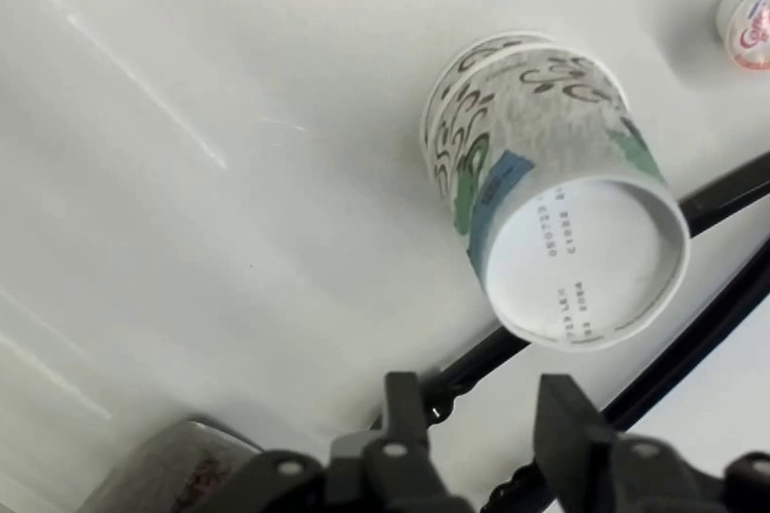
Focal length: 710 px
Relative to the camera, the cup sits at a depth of 216mm.
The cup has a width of 65mm.
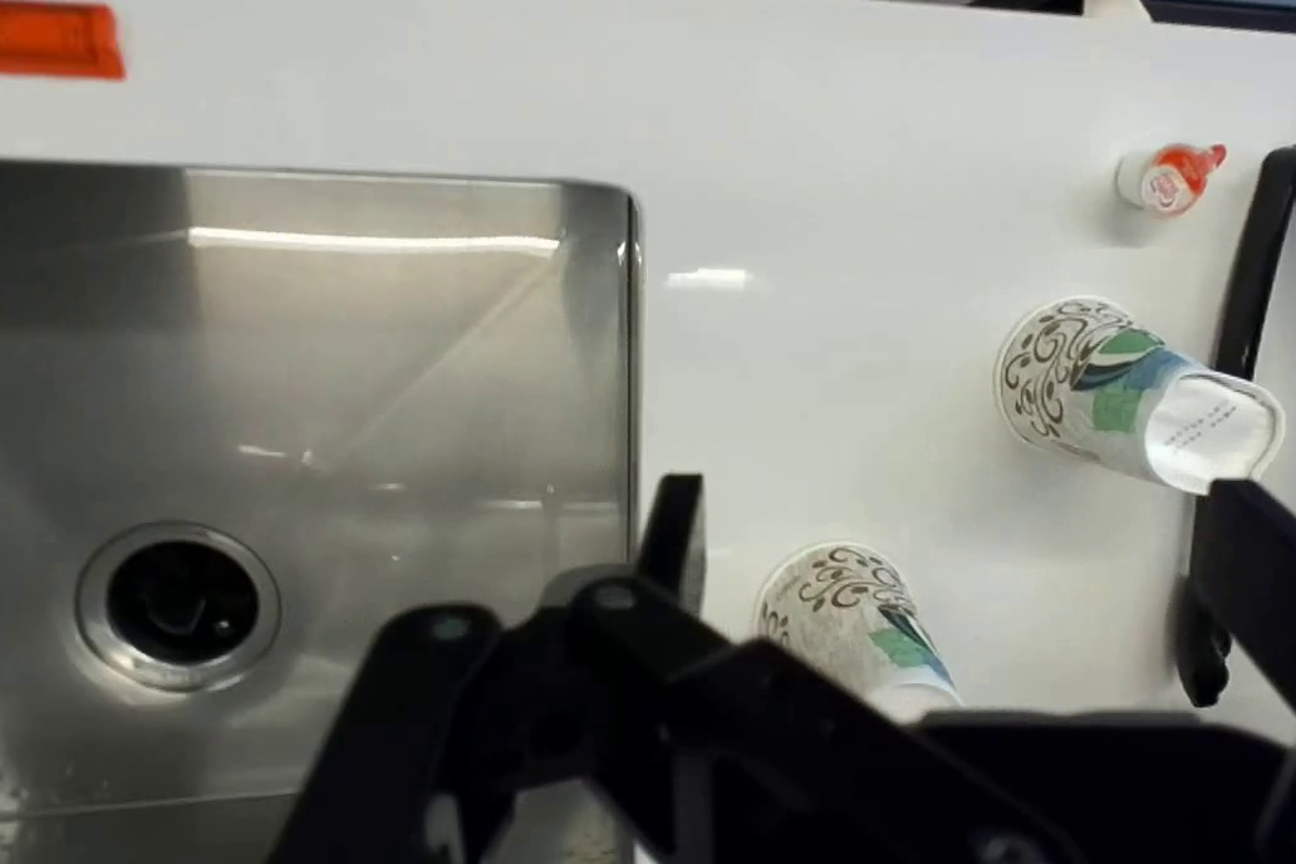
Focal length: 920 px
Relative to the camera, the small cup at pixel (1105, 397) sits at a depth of 387mm.
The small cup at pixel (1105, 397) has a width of 58mm.
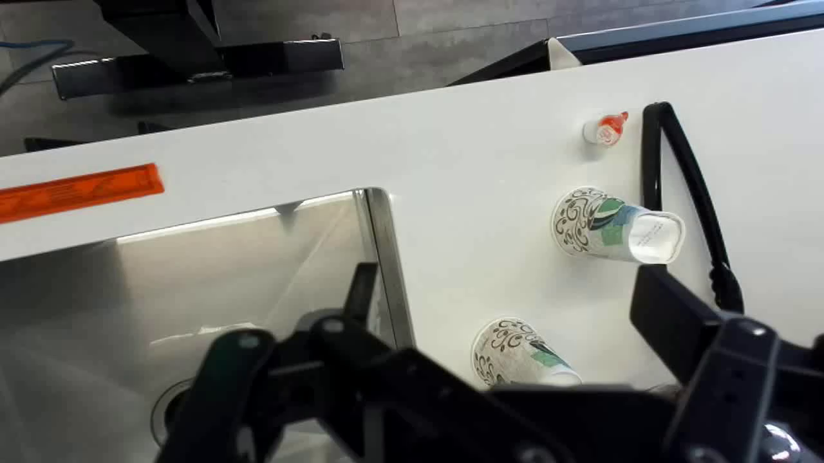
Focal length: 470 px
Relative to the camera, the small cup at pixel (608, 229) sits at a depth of 455mm.
